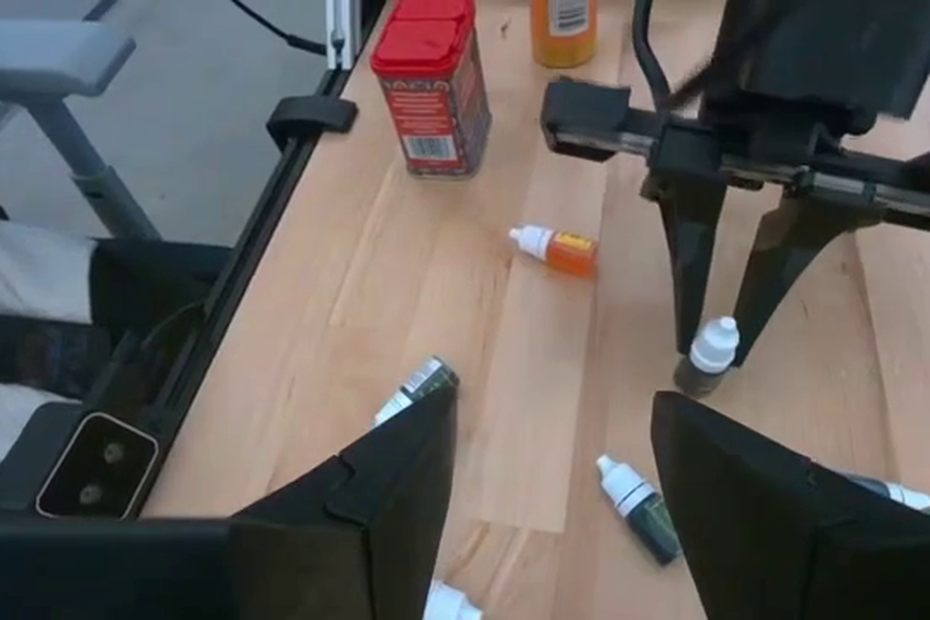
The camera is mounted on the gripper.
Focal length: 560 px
What depth direction, closer to the camera or farther from it, takes the white cap @ (715, 343) to the orange-labelled bottle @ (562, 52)?

farther

The white cap @ (715, 343) is where the orange-labelled bottle has to end up. Which way does it move, left or right?

right

Which direction in the image, down or up, should the white cap @ (715, 343) be moved toward the orange-labelled bottle?

up

